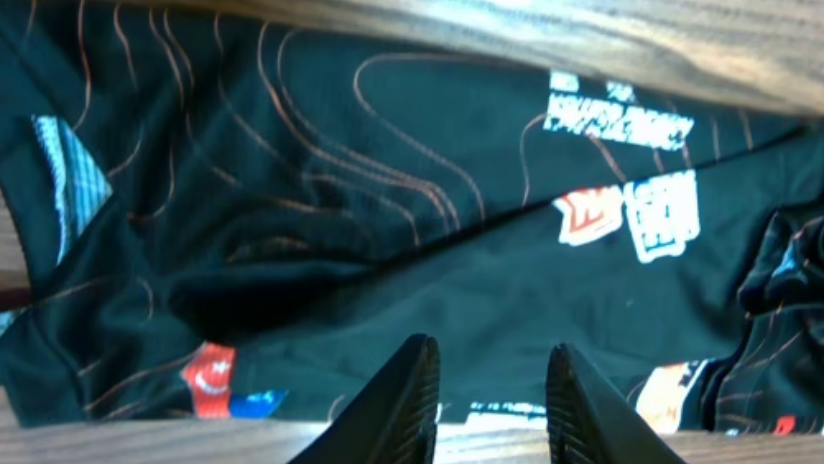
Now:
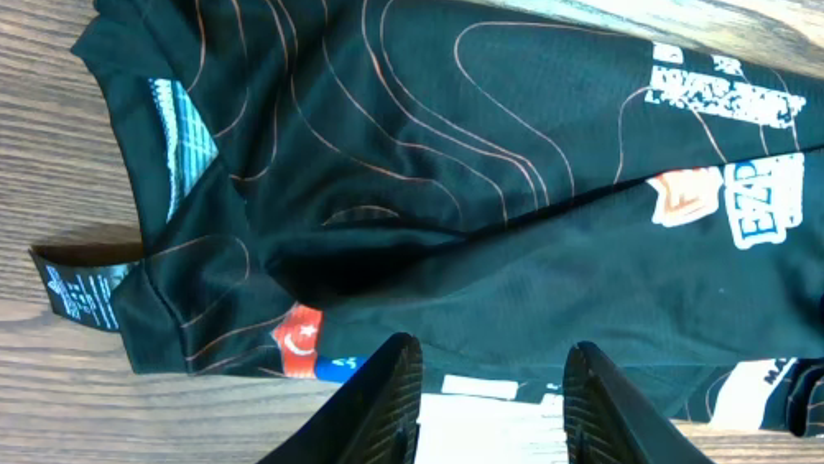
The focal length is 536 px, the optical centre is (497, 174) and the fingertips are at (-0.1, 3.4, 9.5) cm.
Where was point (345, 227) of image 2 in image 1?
[252, 261]
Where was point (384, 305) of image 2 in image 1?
[296, 338]
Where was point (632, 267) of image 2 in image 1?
[543, 285]
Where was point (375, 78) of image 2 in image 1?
[275, 112]
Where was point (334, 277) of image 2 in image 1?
[242, 313]
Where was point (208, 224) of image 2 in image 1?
[103, 265]
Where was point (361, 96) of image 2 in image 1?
[262, 130]
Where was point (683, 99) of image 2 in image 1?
[579, 126]
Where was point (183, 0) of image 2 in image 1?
[64, 37]
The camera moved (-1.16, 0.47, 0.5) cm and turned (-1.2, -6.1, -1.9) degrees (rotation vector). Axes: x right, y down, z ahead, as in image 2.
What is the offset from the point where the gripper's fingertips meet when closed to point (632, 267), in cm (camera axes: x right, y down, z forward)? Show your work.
In image 1: (543, 285)
Lens distortion: small
Corrected for the turn = (543, 285) rotated by (1.2, 6.1, 1.9) degrees = (597, 277)
Shift in x = 597 - 632 = -35 px
Pixels from centre = 597 - 497 = 100 px
Depth = (focal length * move right - pixels from centre * move ahead) / shift = (536 * (-1.16) - 100 * 0.5) / (-35) = (-621.76 - 50) / (-35) = -671.76 / (-35) = 19.2 cm
Right of the camera = (x - centre x) * depth / focal length = (632 - 497) * 19.2 / 536 = 4.8 cm
Down from the camera = (y - centre y) * depth / focal length = (267 - 174) * 19.2 / 536 = 3.3 cm
Offset = (right, down, depth) - fingertips = (4.8, 3.3, 19.2) - (-0.1, 3.4, 9.5) = (4.9, -0.1, 9.7) cm
Between the fingers? no
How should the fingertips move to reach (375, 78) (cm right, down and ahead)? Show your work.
In image 1: (275, 112)
Lens distortion: small
Corrected for the turn = (275, 112) rotated by (1.2, 6.1, 1.9) degrees = (341, 97)
Shift in x = 341 - 375 = -34 px
Pixels from centre = 341 - 497 = -156 px
Depth = (focal length * move right - pixels from centre * move ahead) / shift = (536 * (-1.16) - (-156) * 0.5) / (-34) = (-621.76 - (-78)) / (-34) = -543.76 / (-34) = 16.0 cm
Right of the camera = (x - centre x) * depth / focal length = (375 - 497) * 16.0 / 536 = -3.6 cm
Down from the camera = (y - centre y) * depth / focal length = (78 - 174) * 16.0 / 536 = -2.9 cm
Offset = (right, down, depth) - fingertips = (-3.6, -2.9, 16.0) - (-0.1, 3.4, 9.5) = (-3.5, -6.3, 6.5) cm
Between the fingers? no
